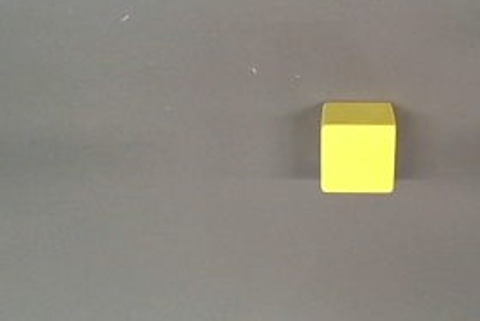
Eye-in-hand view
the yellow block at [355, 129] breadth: 1.9 in
